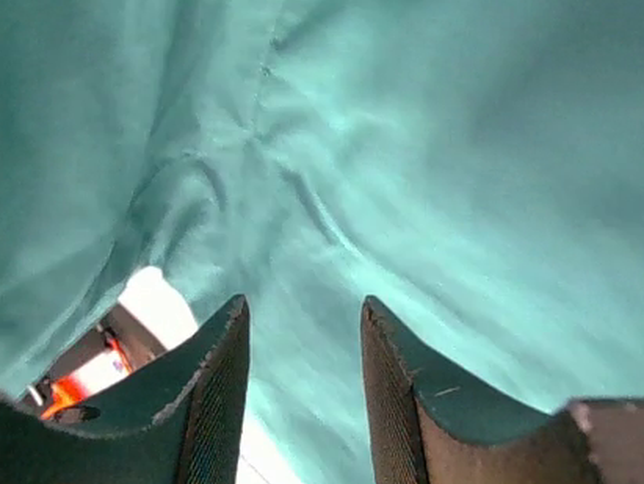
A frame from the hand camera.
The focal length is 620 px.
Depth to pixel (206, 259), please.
28.3 cm.

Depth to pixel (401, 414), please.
9.4 cm.

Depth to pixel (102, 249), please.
21.5 cm.

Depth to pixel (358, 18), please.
17.8 cm.

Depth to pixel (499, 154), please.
16.7 cm.

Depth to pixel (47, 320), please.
20.5 cm.

